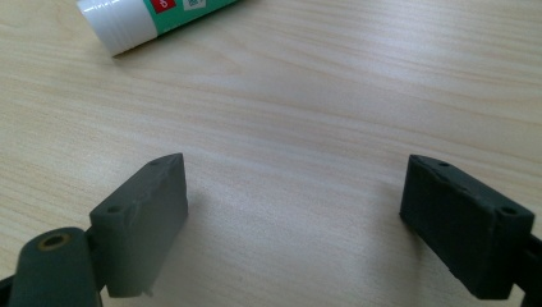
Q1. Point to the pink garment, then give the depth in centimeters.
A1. I don't see any pink garment in this image.

